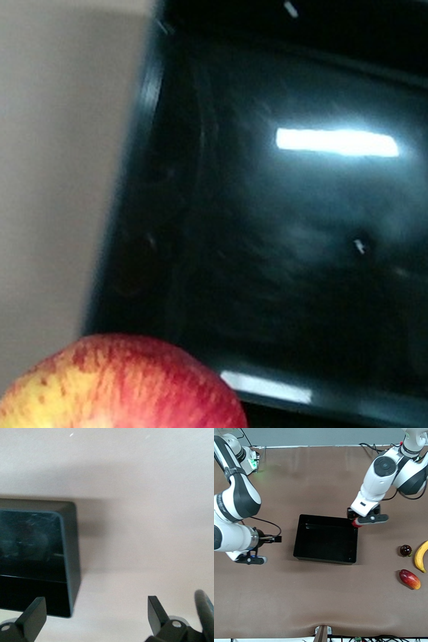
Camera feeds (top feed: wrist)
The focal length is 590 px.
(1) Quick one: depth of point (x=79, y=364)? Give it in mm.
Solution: 135 mm
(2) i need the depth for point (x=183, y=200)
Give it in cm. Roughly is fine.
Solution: 36 cm
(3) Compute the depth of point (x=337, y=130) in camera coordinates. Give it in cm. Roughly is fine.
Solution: 37 cm
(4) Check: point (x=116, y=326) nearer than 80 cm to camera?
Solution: yes
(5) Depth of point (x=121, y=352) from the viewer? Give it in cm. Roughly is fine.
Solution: 14 cm
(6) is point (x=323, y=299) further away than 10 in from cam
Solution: yes
